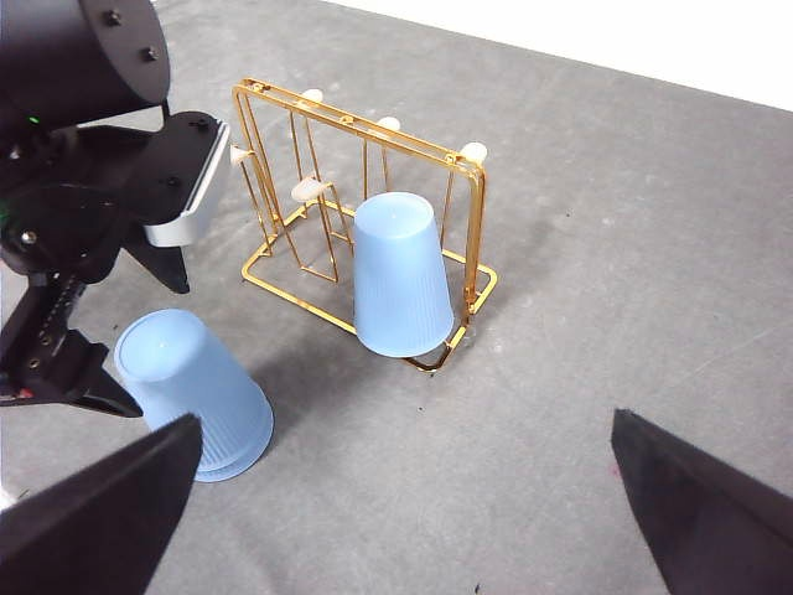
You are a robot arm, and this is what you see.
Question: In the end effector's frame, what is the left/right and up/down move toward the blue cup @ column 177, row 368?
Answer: Left: 14.0 centimeters, down: 9.3 centimeters

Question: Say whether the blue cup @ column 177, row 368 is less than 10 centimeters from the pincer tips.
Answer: No

